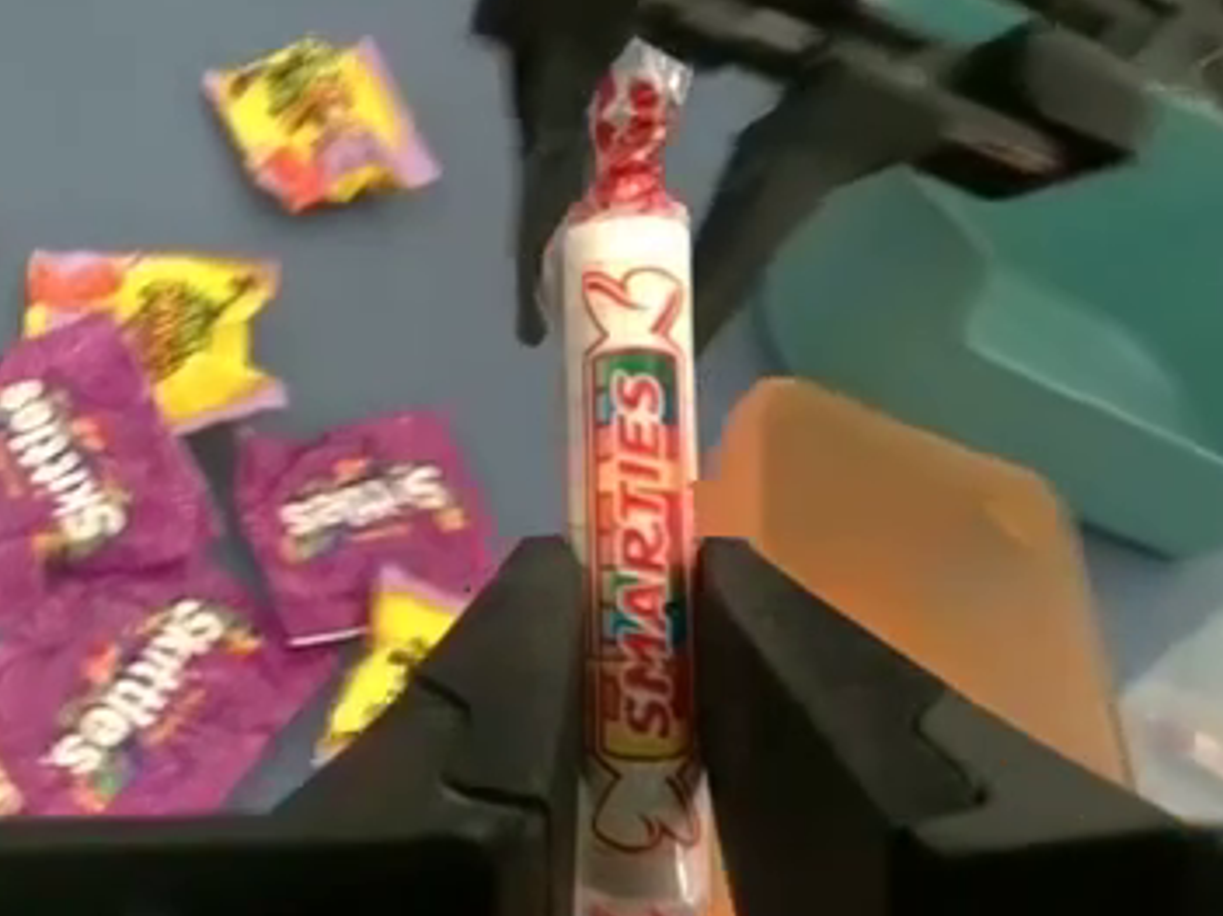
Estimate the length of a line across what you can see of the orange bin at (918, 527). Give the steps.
Physical size ≈ 13.8 cm
Edge pixels: (733, 418), (1102, 650)
Apparent size = √((1102 − 733)² + (650 − 418)²) = 436 px
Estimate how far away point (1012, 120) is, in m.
0.24
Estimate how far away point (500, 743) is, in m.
0.07
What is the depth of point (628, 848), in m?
0.10
